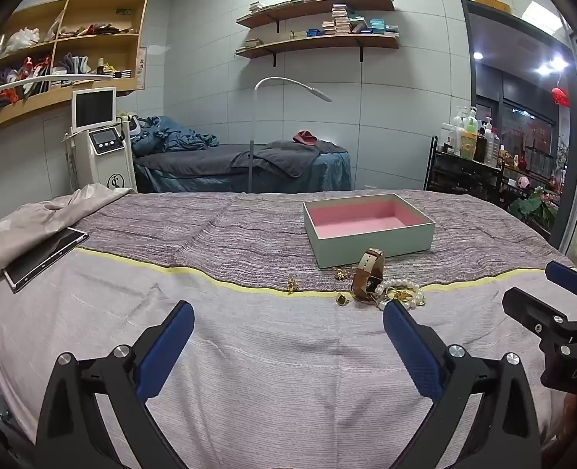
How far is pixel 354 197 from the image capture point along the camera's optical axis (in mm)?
447

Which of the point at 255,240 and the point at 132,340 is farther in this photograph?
the point at 255,240

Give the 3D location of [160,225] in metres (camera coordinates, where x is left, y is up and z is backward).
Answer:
(0.274, 0.020, -0.452)

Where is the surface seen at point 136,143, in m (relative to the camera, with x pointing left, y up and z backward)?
(1.252, 0.756, -1.538)

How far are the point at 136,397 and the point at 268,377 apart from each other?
0.158 meters

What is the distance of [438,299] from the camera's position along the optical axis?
0.794 ft

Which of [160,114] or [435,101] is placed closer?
[435,101]

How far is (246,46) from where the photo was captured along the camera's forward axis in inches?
52.68

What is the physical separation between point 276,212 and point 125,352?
476 mm

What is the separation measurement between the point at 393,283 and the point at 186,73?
2.742 meters

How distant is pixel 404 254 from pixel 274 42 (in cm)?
167.3

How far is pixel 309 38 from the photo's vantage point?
1118mm

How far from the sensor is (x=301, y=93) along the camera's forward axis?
4.862 ft

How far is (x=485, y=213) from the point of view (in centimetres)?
45.8

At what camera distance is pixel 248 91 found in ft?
5.525

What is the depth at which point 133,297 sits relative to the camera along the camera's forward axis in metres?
0.252

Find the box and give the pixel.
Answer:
(367, 232)
